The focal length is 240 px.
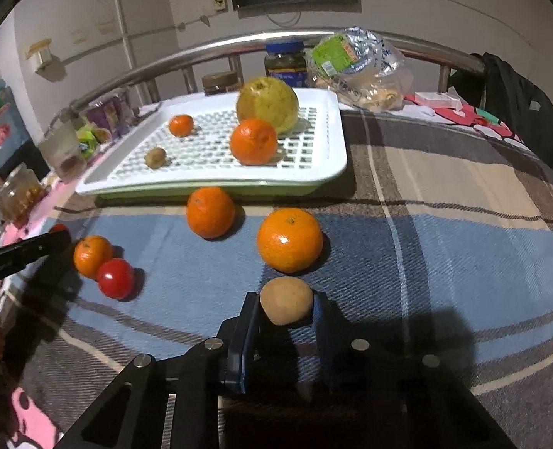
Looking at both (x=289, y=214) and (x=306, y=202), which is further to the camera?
(x=306, y=202)

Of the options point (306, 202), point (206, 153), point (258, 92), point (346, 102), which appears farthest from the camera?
point (346, 102)

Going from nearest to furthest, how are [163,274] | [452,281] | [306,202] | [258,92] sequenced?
[452,281] < [163,274] < [306,202] < [258,92]

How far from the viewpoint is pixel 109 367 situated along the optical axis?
0.357ft

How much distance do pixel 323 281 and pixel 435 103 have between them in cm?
46.8

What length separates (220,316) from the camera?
13.4 cm

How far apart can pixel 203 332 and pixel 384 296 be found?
11.3cm

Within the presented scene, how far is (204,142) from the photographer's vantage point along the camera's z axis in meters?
0.281

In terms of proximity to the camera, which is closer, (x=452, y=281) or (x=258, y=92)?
(x=452, y=281)

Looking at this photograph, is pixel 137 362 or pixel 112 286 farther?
pixel 112 286

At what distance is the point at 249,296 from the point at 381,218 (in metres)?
0.120

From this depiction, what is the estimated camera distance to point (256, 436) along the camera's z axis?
0.272 ft

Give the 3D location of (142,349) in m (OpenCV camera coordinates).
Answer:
(-0.087, 0.079, 0.120)

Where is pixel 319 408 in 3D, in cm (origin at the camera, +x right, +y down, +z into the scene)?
(2.1, 9.2, 9.1)

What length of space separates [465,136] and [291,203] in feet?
1.100

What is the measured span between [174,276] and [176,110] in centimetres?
35.1

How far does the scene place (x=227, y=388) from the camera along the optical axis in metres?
0.061

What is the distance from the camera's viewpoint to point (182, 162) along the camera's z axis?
0.252 m

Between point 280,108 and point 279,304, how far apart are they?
0.645ft

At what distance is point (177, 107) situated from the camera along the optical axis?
37.5 centimetres

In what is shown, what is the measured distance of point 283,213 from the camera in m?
0.146

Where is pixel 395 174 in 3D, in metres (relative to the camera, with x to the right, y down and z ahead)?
(0.117, -0.051, 0.210)

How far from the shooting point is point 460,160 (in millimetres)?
223
